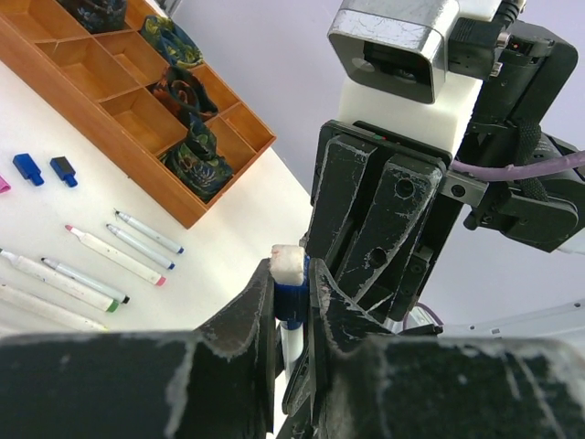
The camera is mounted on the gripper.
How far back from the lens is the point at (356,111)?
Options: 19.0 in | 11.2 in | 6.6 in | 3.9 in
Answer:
6.6 in
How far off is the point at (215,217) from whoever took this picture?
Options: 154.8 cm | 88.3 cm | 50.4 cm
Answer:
50.4 cm
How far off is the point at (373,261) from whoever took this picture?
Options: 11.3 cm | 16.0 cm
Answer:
16.0 cm
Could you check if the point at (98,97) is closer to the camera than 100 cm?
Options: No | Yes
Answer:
Yes
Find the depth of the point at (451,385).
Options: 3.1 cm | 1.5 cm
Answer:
3.1 cm
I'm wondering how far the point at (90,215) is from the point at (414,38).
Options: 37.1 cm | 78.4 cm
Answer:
37.1 cm
